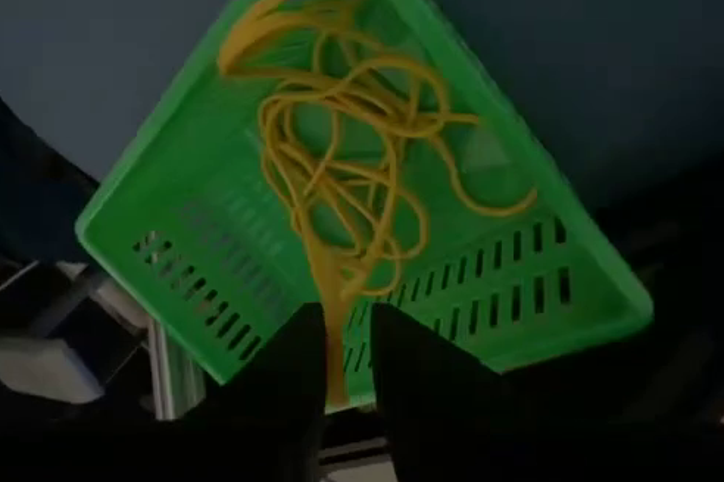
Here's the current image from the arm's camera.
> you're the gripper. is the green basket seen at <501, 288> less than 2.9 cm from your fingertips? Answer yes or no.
no
